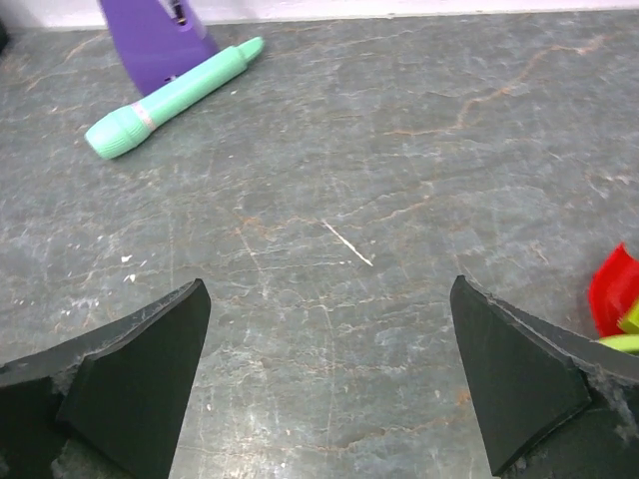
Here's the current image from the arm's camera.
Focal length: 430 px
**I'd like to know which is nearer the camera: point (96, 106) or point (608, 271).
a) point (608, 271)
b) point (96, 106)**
a)

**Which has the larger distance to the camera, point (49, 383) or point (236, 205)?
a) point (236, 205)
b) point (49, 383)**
a)

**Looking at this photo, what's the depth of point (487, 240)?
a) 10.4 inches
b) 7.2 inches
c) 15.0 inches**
c)

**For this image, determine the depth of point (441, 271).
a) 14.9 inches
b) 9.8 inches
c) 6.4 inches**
a)

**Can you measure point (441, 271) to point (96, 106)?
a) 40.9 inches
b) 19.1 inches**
b)

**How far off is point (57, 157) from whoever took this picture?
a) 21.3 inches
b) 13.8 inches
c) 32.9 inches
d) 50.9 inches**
a)

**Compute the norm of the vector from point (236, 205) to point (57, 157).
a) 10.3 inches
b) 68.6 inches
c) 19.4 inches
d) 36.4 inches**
a)

